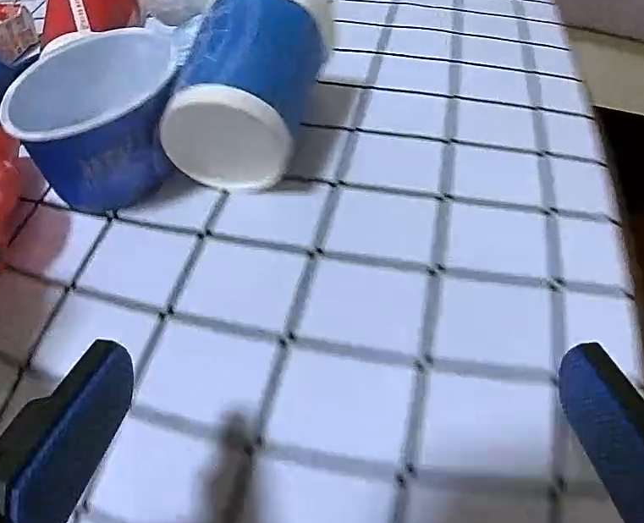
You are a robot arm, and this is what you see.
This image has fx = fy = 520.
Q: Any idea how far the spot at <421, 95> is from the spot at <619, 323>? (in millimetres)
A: 156 millimetres
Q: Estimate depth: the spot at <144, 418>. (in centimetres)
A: 15.7 centimetres
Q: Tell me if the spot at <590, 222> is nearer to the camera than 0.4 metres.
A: yes
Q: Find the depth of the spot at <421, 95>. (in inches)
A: 10.3 inches
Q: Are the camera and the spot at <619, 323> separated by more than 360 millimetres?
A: no
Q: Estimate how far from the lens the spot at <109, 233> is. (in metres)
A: 0.209 metres
